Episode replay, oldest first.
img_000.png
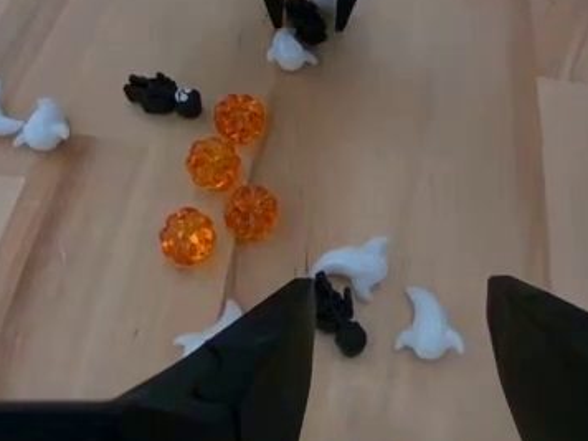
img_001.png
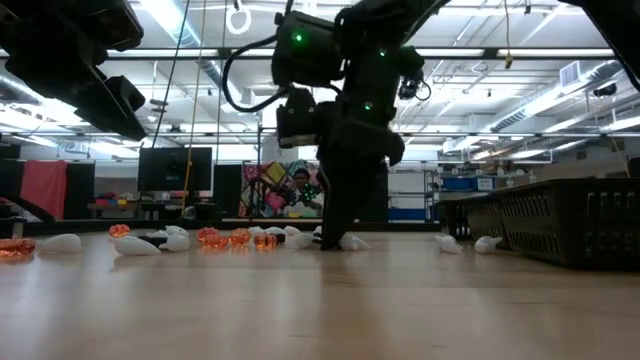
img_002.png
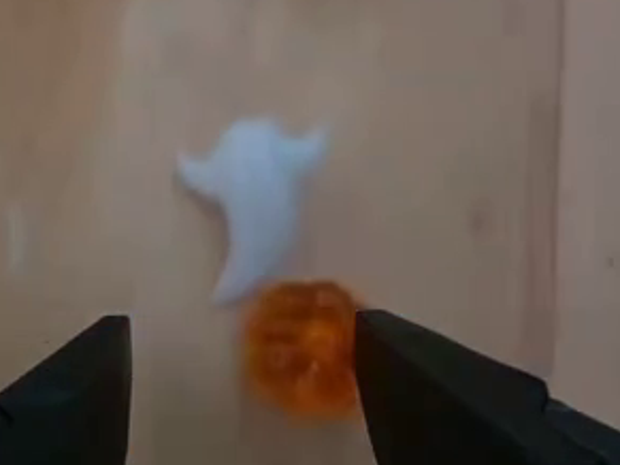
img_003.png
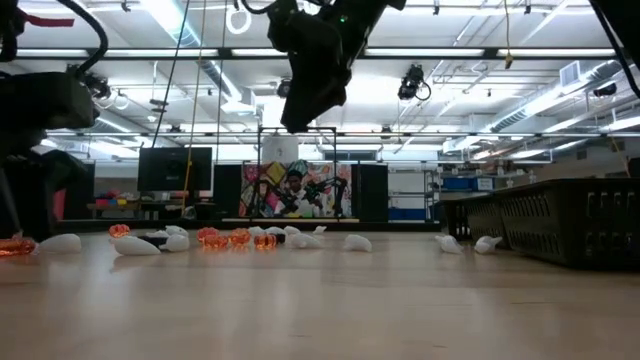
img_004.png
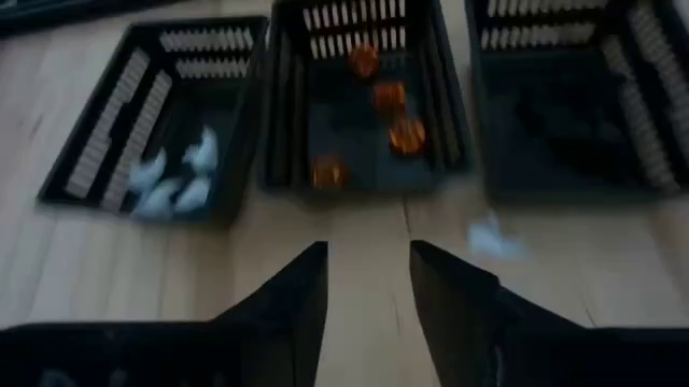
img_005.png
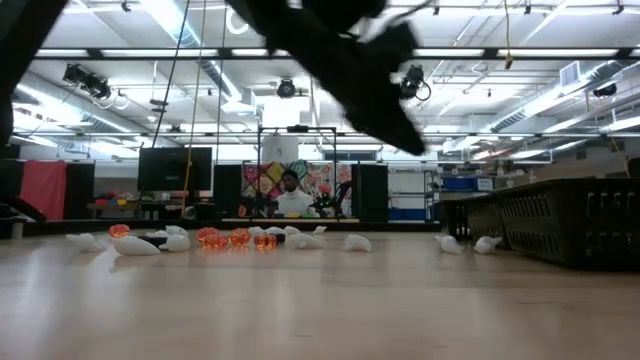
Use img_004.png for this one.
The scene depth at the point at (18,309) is 23.2 cm.
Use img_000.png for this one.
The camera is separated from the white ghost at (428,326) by 20.6 cm.
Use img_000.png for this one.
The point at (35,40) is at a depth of 27.9 cm.
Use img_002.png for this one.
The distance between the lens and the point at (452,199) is 14.2 cm.
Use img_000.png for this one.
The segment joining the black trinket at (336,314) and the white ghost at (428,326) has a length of 3.7 cm.
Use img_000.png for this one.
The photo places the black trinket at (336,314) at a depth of 20.8 cm.
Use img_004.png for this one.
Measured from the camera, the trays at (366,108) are 25.6 cm away.
